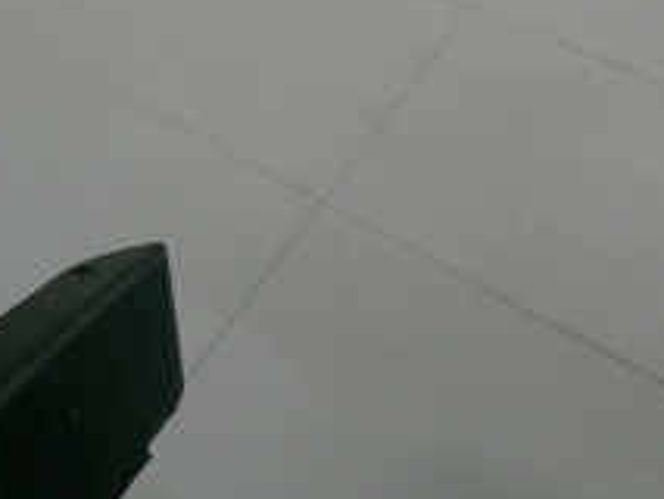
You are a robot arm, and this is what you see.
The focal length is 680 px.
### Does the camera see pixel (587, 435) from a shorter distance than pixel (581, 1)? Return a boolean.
True

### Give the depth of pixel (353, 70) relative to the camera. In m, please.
0.235 m

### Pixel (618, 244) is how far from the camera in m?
0.188 m

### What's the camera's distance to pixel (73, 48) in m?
0.264 m

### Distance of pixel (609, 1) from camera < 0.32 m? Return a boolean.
True

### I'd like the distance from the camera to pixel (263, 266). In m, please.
0.210 m

